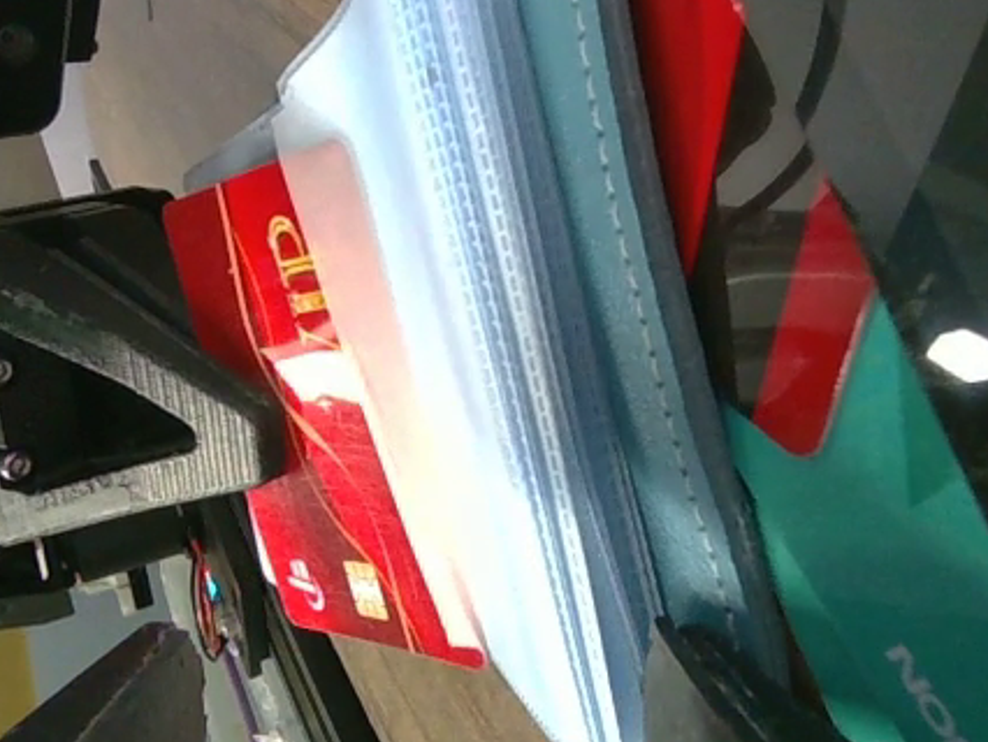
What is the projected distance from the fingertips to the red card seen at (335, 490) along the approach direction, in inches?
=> Approx. 2.3 in
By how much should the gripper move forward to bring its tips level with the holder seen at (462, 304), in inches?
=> Approx. 0.8 in
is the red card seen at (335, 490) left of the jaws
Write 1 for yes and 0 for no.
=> 1
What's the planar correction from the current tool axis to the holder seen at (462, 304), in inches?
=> 0.1 in to the right and 1.3 in up
